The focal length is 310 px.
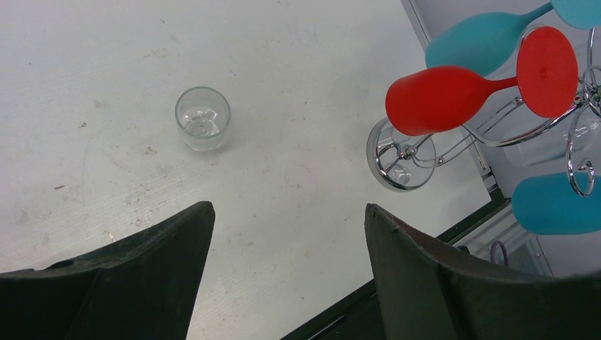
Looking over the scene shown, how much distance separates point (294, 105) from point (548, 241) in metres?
0.640

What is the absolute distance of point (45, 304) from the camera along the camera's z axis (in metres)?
0.052

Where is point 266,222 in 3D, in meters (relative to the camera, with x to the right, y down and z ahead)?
(-0.053, 0.079, 0.501)

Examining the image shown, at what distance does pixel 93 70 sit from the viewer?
45.1 centimetres

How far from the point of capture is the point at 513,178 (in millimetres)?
670

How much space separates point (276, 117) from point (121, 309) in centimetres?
47.7

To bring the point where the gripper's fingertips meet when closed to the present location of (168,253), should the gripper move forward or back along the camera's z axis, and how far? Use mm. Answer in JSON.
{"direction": "back", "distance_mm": 51}

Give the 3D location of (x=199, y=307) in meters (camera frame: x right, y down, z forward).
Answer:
(-0.147, 0.199, 0.452)

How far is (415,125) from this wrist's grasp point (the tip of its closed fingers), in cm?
27.9

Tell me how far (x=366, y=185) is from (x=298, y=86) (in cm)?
22.0

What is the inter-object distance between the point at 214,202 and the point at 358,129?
0.964ft

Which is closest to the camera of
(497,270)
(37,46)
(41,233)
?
(497,270)

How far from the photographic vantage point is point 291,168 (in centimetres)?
52.7

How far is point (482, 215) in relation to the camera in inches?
25.65

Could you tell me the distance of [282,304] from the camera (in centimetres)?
49.0

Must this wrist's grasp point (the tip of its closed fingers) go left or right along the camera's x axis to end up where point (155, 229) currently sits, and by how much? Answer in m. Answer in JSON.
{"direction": "left", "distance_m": 0.045}

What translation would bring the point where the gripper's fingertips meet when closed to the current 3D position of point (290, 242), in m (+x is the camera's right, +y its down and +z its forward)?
(-0.008, 0.097, 0.360)

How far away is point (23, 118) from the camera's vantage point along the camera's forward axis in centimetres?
41.6

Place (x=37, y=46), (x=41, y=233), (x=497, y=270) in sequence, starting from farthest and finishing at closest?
(x=37, y=46), (x=41, y=233), (x=497, y=270)

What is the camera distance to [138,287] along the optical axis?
8.1 centimetres

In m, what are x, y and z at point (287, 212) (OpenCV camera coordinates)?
(-0.019, 0.064, 0.514)

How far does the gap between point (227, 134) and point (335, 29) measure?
302mm

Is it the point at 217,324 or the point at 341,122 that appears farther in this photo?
the point at 341,122

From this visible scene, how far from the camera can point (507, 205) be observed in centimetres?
67.8

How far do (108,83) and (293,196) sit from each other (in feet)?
1.096

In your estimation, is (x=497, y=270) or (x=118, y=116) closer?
(x=497, y=270)

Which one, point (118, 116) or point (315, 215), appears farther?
point (315, 215)
